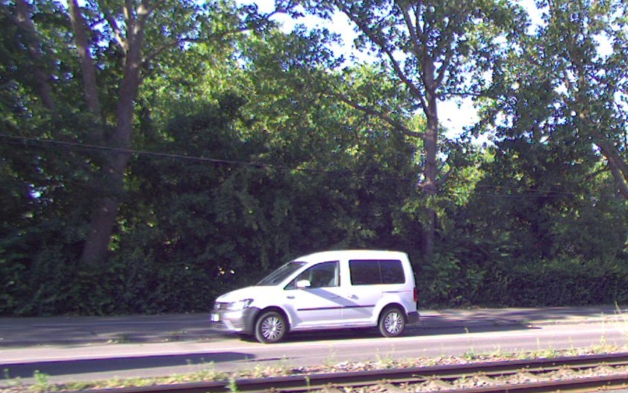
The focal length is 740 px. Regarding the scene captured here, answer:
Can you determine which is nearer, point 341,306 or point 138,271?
point 341,306

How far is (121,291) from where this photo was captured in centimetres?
1912

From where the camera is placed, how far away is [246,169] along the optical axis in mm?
20486

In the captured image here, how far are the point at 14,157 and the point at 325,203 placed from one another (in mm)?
8566

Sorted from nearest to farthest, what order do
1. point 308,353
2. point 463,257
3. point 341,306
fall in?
point 308,353
point 341,306
point 463,257

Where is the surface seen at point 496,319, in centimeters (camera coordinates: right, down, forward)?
(477, 308, 1870)

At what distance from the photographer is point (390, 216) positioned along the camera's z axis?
885 inches

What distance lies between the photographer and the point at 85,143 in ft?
59.7

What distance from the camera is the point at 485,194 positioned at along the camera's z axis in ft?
83.3

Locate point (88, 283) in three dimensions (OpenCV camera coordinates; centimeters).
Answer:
(-539, 209, 1907)

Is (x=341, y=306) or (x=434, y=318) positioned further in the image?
(x=434, y=318)

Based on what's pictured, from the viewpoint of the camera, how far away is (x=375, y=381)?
833 cm

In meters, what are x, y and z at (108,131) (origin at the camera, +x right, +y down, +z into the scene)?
(-5.52, -1.67, 21.75)

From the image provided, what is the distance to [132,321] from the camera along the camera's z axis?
656 inches

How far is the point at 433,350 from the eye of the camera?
37.6ft

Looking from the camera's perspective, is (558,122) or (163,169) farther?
(558,122)

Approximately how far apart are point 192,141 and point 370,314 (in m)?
8.72

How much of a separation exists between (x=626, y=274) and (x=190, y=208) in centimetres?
1578

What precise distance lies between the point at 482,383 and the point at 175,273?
41.4 feet

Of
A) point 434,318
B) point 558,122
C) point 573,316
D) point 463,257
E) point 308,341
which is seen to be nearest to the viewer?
point 308,341

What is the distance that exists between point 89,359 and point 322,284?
16.6ft

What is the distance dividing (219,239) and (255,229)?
3.35 feet

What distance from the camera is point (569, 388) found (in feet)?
24.6
